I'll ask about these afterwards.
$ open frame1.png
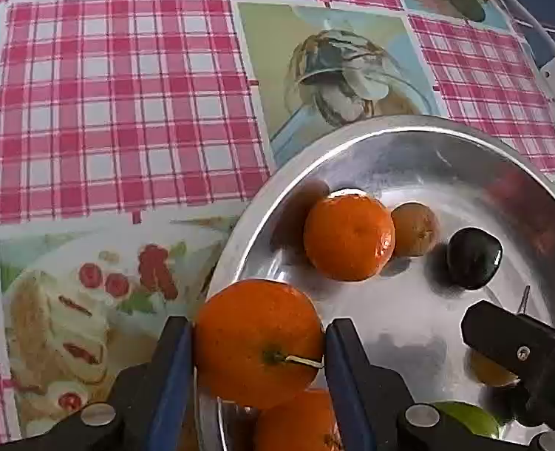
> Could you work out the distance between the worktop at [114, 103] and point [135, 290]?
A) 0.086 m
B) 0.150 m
A)
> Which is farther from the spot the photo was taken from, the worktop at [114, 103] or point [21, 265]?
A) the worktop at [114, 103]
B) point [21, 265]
A)
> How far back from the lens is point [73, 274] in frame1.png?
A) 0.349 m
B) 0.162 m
B)
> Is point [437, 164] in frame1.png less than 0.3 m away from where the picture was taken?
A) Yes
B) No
A)
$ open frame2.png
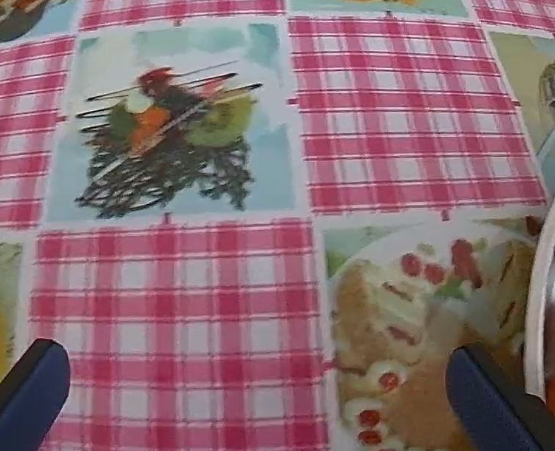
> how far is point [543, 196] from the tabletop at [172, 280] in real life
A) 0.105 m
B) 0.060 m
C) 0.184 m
C)
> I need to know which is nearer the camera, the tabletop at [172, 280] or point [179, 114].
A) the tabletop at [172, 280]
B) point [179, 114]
A)
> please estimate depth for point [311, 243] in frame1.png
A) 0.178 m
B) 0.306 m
A)
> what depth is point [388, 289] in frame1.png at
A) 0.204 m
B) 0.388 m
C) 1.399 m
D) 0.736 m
A)
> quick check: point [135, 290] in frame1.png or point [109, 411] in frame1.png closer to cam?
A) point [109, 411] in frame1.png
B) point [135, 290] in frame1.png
A)
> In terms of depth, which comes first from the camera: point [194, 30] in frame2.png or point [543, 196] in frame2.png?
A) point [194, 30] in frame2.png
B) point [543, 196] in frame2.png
B)
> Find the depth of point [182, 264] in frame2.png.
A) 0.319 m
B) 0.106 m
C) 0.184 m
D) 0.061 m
C)
